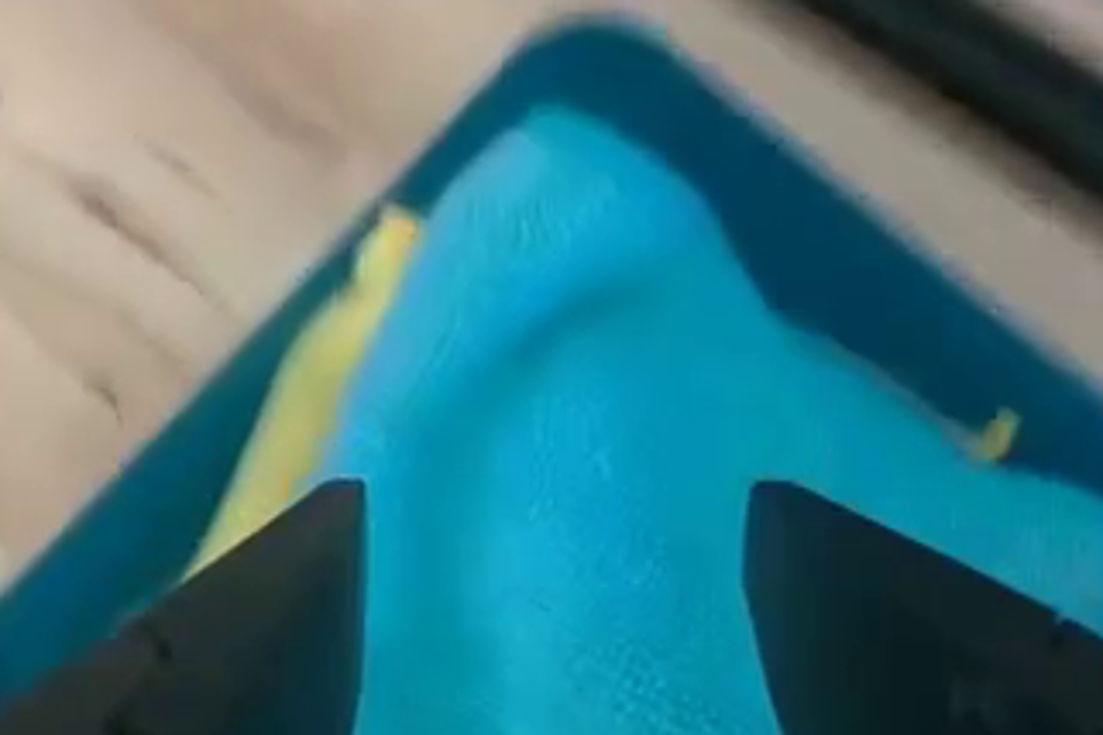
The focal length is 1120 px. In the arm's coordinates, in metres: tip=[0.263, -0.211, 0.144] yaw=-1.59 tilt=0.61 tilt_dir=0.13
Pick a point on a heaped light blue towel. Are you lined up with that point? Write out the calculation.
Heaped light blue towel: at (589, 389)
Going straight down, the gripper lands at: (564, 551)
Offset right in the image ≈ 0.004 m
Offset up in the image ≈ 0.026 m
Image right, in the arm's axes = (cos(yaw), sin(yaw)) = (cos(-1.59), sin(-1.59)) = (-0.019, -1.000)
Image up, in the arm's axes = (-sin(yaw), cos(yaw)) = (1.000, -0.019)
Move = offset right × image right + offset up × image up = 0.004 × (-0.019, -1.000) + 0.026 × (1.000, -0.019) = (0.026, -0.004) m
Goal = tip + move = (0.263, -0.211) + (0.026, -0.004) = (0.289, -0.215) m
Distance to move = √(0.026² + (-0.004)²) = 0.026 m
Lined up (within 0.02 m)? 0.026 ≥ 0.02, so no
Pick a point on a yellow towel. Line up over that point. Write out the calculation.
Yellow towel: at (314, 376)
Going straight down, the gripper lands at: (564, 551)
Offset right in the image ≈ -0.044 m
Offset up in the image ≈ 0.031 m
Image right, in the arm's axes = (cos(yaw), sin(yaw)) = (cos(-1.59), sin(-1.59)) = (-0.019, -1.000)
Image up, in the arm's axes = (-sin(yaw), cos(yaw)) = (1.000, -0.019)
Move = offset right × image right + offset up × image up = -0.044 × (-0.019, -1.000) + 0.031 × (1.000, -0.019) = (0.032, 0.043) m
Goal = tip + move = (0.263, -0.211) + (0.032, 0.043) = (0.295, -0.168) m
Distance to move = √(0.032² + 0.043²) = 0.054 m
Lined up already (within 0.02 m)? 0.054 ≥ 0.02, so no
